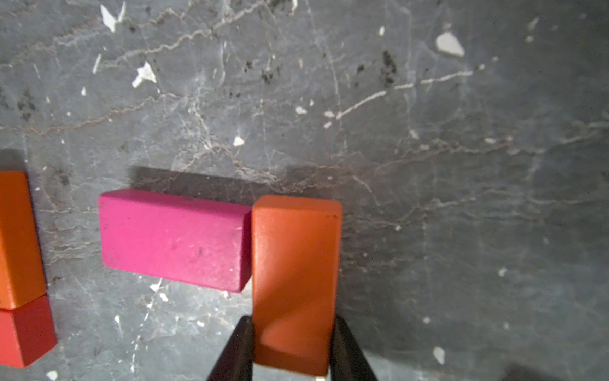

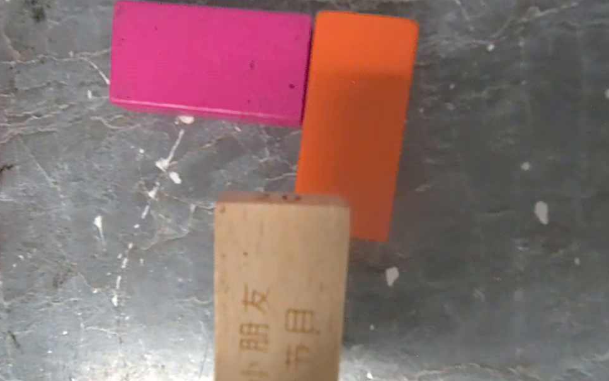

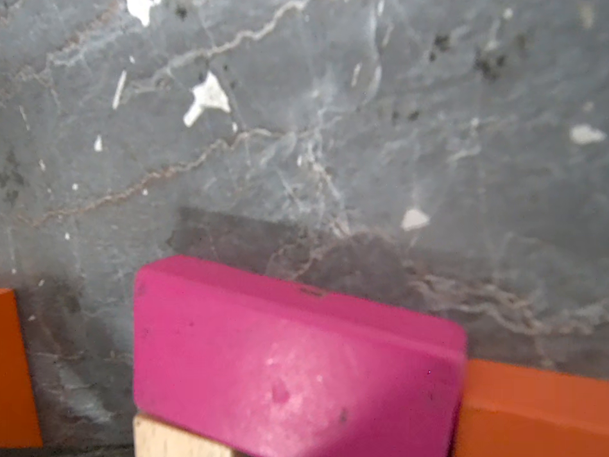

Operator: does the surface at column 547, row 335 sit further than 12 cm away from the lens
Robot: no
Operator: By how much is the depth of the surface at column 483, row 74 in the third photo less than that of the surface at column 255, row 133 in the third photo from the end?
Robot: 2.2 cm
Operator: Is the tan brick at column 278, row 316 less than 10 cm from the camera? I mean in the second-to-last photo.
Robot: yes
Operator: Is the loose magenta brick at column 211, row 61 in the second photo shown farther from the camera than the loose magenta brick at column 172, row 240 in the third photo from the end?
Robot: yes
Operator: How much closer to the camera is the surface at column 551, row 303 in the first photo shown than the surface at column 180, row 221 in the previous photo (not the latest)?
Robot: 5.4 cm
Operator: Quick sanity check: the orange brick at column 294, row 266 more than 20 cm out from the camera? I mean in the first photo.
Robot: no
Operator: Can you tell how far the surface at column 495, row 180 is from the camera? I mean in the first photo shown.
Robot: around 8.7 cm
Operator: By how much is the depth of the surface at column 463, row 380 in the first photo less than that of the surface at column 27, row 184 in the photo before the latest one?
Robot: 4.6 cm
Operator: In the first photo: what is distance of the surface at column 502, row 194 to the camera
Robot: around 8.7 cm
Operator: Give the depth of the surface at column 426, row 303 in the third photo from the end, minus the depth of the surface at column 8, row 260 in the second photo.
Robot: -5.0 cm
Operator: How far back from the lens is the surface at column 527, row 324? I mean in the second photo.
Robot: around 14.6 cm
